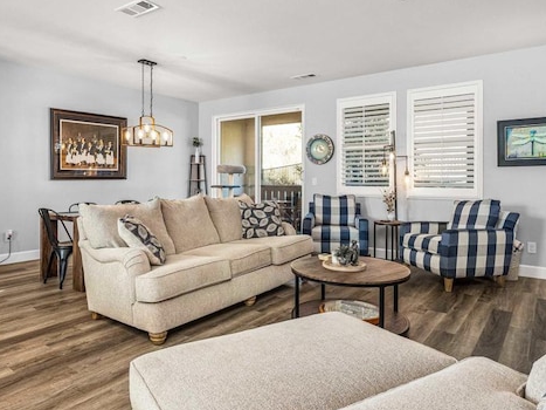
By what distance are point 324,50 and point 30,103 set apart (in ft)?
12.4

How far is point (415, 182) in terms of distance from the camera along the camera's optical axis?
5.54 meters

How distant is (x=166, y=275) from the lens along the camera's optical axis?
8.89 feet

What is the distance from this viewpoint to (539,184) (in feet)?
15.6

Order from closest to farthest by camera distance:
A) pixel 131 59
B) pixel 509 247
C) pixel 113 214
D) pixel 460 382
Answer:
pixel 460 382
pixel 113 214
pixel 509 247
pixel 131 59

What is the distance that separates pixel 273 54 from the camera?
15.9 feet

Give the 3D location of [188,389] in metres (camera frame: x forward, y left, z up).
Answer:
(1.14, 0.24, -0.52)

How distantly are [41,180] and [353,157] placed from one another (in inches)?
171

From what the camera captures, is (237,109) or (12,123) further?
(237,109)

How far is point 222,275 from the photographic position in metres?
3.17

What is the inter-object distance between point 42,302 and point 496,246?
4.28 meters

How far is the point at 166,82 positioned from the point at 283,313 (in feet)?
13.9

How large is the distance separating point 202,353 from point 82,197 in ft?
17.0

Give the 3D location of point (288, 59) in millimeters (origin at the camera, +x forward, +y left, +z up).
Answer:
(5047, -175, 1764)

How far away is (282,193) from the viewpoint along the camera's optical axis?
6892 millimetres

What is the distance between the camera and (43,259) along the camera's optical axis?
4.19 meters

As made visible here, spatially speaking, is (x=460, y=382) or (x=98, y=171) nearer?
(x=460, y=382)

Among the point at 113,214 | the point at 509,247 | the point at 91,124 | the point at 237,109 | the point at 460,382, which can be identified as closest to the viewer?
the point at 460,382

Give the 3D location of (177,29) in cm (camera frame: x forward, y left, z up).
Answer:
(403, 95, 171)

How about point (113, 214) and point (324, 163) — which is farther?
point (324, 163)

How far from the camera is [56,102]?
5.48 m

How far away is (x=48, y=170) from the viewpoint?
17.8ft

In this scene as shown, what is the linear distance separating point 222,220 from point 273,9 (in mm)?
2017
